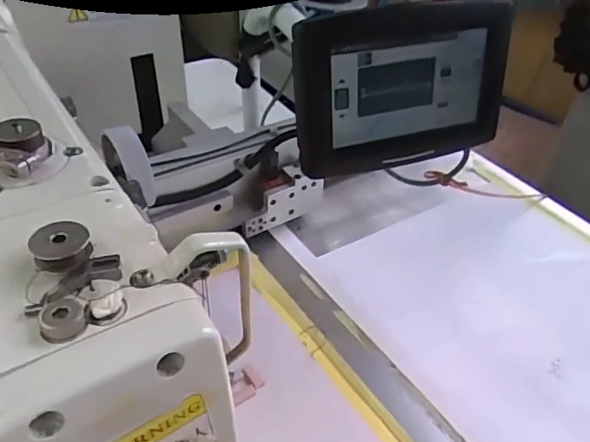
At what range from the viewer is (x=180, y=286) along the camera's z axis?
24.6cm

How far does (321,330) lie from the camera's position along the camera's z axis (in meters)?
0.539

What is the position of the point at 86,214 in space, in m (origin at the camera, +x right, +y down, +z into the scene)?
(-0.108, -0.003, 0.277)

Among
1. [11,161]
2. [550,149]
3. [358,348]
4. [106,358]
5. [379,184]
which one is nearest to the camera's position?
[106,358]

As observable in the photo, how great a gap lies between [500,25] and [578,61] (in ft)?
3.288

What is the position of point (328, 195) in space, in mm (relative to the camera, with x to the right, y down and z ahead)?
(48, -36, 728)

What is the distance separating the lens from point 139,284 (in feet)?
0.790

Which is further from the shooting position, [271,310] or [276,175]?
[276,175]

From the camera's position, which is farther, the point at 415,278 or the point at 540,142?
the point at 540,142

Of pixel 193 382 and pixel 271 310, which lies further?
pixel 271 310

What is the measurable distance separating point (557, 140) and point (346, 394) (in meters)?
1.224

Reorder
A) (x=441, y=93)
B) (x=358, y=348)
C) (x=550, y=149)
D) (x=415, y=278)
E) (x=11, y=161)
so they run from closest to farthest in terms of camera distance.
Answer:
1. (x=11, y=161)
2. (x=441, y=93)
3. (x=358, y=348)
4. (x=415, y=278)
5. (x=550, y=149)

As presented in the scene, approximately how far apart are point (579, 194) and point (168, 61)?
1221 millimetres

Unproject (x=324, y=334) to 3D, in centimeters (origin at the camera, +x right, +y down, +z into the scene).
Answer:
(3.1, 11.8, 53.7)

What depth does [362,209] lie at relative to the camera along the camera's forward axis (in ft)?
2.312

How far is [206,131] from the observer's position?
63.5 cm

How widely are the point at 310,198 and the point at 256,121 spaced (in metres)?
0.305

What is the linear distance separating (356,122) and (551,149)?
3.970 ft

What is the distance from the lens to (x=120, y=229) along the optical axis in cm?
27.0

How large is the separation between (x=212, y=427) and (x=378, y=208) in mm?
490

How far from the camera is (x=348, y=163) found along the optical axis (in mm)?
471

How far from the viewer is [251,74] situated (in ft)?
2.734

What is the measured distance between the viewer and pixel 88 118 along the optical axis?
28.80 inches
